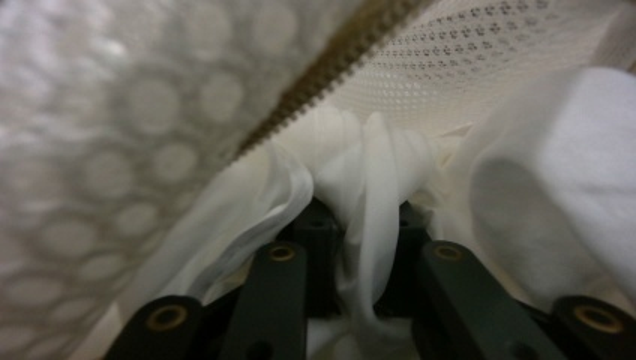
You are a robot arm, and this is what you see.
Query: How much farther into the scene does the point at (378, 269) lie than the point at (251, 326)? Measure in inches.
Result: 0.9 inches.
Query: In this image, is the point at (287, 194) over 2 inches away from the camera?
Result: Yep.
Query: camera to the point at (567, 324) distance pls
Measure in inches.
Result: 2.2 inches.
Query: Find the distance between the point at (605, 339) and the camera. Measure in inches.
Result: 2.1 inches.
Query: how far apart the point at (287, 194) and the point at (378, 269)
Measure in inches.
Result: 1.1 inches.
